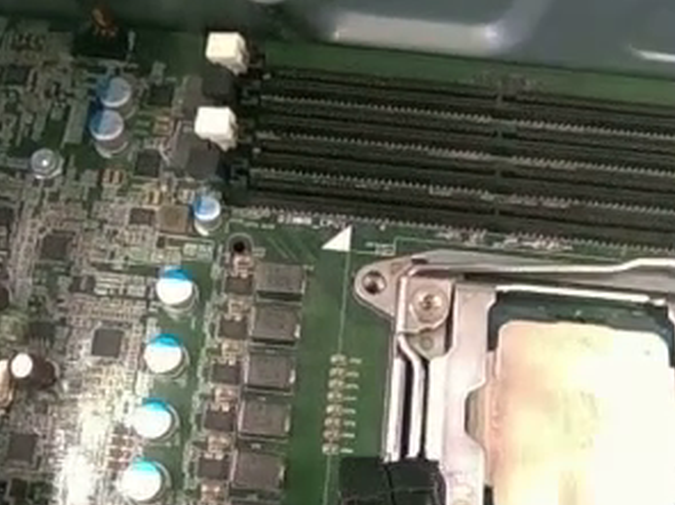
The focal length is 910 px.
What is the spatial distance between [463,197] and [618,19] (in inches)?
2.24

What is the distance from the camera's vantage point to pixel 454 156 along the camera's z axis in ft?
0.73

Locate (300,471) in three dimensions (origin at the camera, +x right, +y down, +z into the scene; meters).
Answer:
(-0.008, 0.047, 0.201)

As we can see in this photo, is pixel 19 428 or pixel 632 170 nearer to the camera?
pixel 19 428

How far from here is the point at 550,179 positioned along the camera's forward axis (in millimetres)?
222

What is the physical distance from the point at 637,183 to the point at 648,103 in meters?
0.02

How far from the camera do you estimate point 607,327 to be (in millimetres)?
205

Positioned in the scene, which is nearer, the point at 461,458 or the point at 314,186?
the point at 461,458

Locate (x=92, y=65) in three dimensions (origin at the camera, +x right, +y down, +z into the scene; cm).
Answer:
(-6.3, -4.8, 22.8)

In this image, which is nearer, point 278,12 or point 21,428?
point 21,428

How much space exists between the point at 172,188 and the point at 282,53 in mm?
45

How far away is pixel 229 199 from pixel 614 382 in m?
0.10

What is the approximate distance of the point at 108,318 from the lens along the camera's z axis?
209 millimetres

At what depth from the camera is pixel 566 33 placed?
8.72 inches

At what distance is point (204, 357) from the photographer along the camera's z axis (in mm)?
207

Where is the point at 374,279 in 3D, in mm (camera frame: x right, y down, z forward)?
(9, 6, 214)

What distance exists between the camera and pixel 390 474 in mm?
156

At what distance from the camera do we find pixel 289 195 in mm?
216

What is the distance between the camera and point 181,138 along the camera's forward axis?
0.22 m

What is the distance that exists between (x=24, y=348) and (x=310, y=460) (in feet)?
0.22

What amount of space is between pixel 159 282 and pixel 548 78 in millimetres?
110
